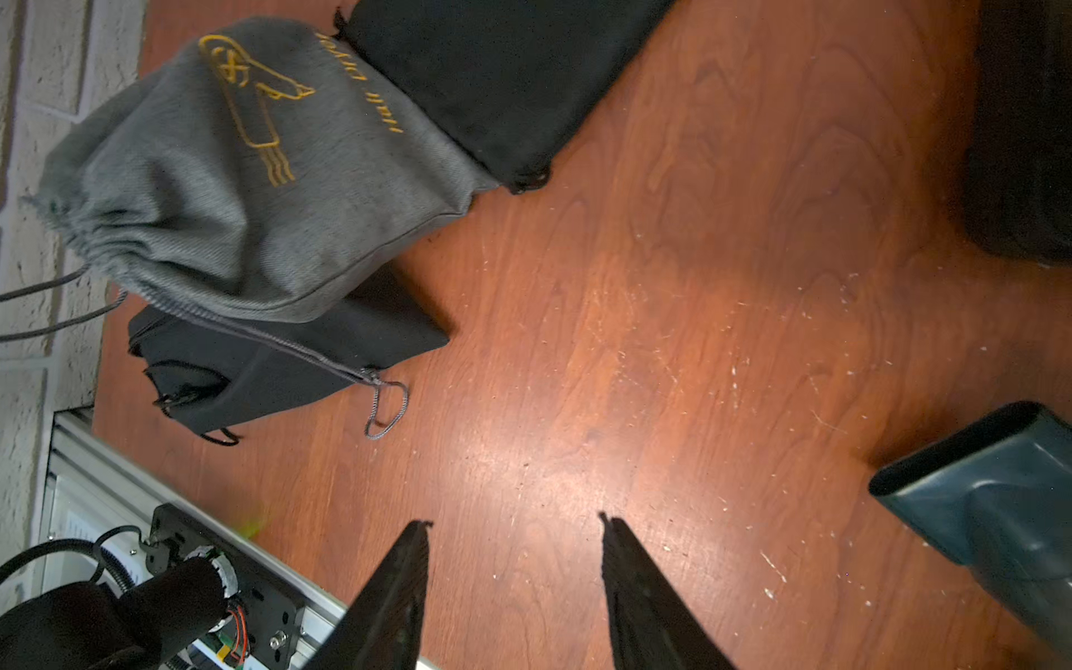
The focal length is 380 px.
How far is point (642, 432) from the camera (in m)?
0.240
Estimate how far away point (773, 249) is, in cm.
21.5
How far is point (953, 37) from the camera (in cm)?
18.8
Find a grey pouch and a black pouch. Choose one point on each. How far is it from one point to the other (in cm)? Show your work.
Grey pouch: at (262, 171), depth ≈ 20.0 cm
Black pouch: at (508, 71), depth ≈ 25.0 cm
Offset across the image ≈ 15.3 cm
Depth offset = 25.0 − 20.0 = 5.0 cm
Distance = √(offset across the image² + depth offset²) = √(15.3² + 5.0²) = 16.1 cm
